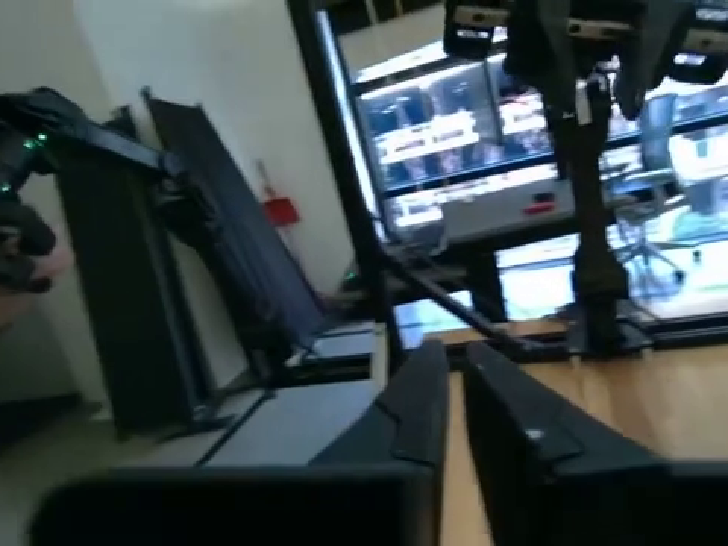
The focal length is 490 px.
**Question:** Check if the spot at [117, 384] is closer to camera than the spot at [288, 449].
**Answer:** nope

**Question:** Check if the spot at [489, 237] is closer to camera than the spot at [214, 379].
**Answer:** yep

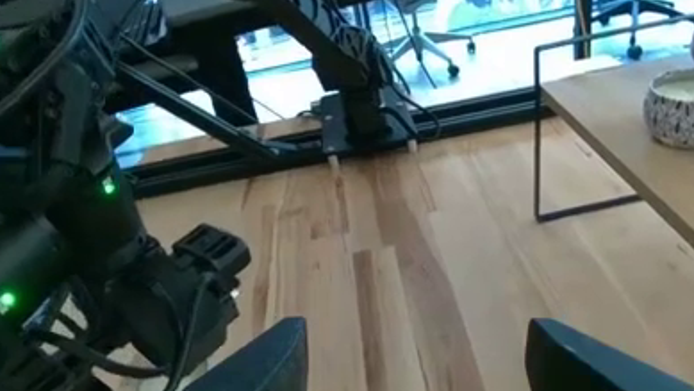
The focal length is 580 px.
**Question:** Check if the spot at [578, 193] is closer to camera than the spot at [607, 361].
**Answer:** nope

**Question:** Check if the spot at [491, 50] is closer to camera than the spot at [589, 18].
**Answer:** nope

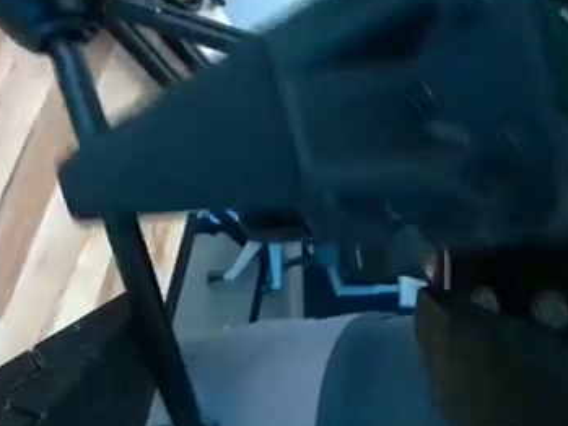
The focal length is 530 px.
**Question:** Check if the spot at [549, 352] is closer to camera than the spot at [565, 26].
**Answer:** yep

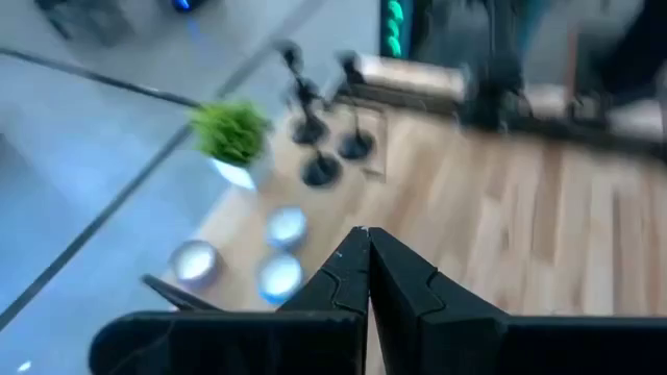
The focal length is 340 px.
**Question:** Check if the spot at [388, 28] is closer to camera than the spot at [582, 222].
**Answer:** nope

